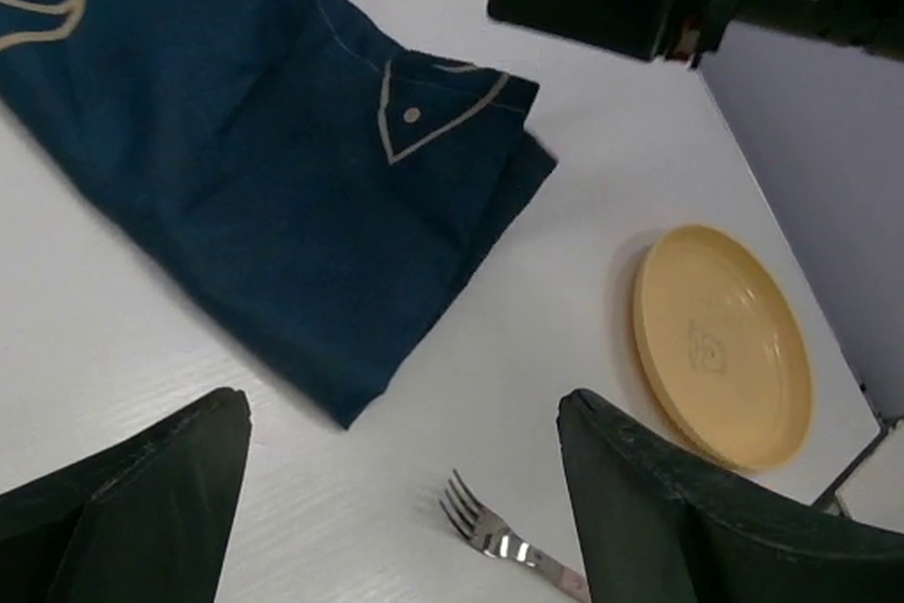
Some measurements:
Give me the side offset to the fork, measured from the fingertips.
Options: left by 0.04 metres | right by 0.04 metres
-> right by 0.04 metres
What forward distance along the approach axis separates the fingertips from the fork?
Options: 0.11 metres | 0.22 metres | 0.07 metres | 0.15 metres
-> 0.07 metres
